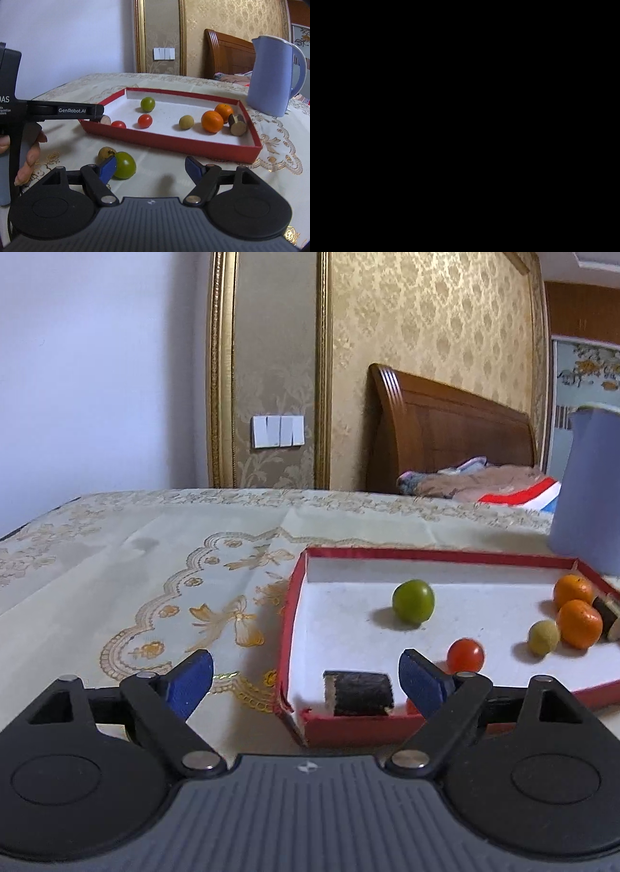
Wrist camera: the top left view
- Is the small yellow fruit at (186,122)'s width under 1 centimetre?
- no
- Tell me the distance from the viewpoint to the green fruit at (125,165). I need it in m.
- 0.166 metres from the camera.
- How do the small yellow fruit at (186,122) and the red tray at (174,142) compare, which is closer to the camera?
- the red tray
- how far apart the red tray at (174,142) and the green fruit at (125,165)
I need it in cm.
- My estimate is 7.7 centimetres.
